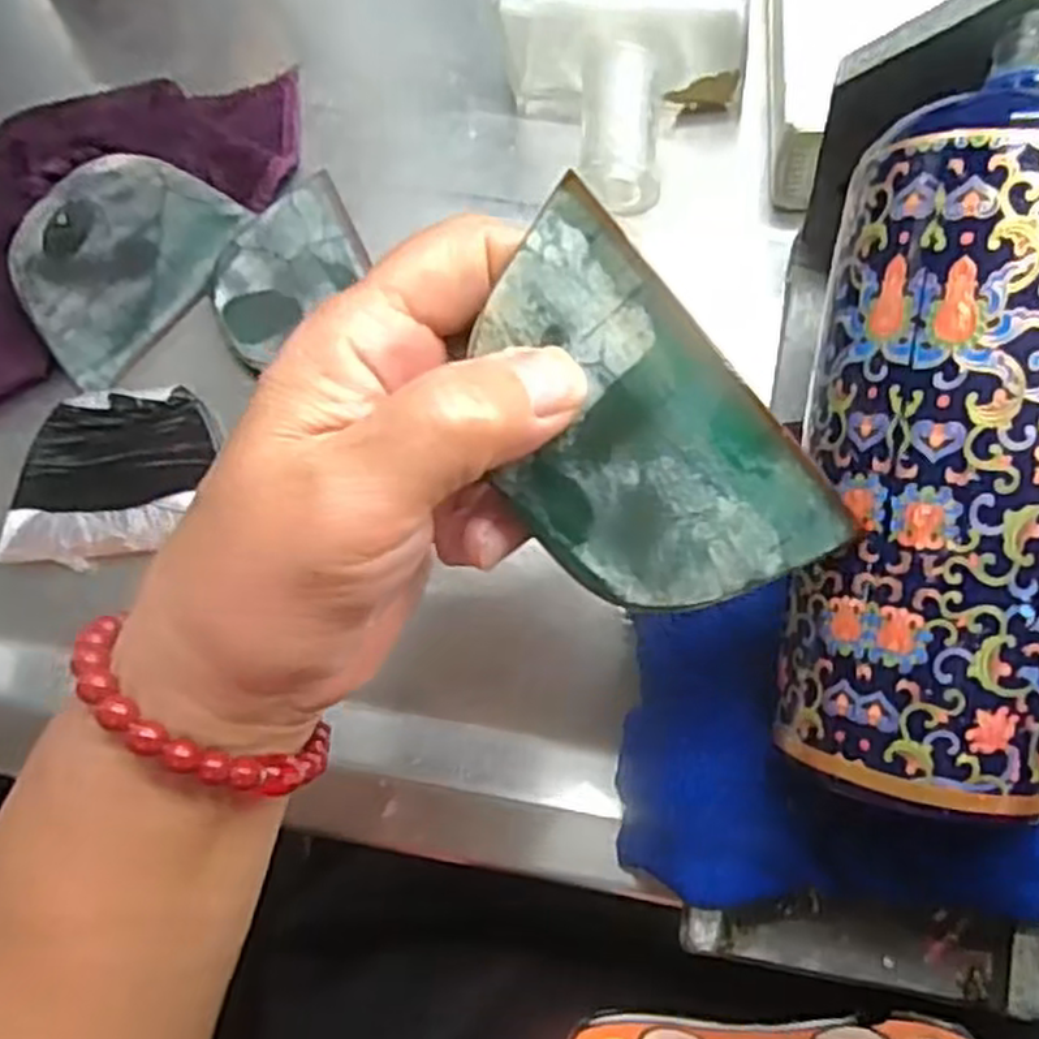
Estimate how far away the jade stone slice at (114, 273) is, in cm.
34.8
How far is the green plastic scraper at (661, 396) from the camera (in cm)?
21.4
